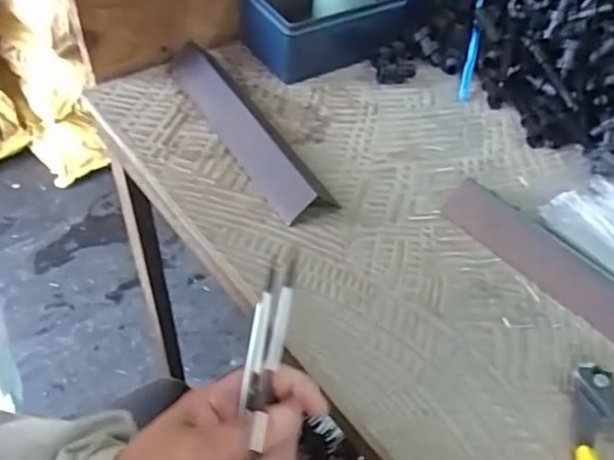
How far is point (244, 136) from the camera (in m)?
0.538
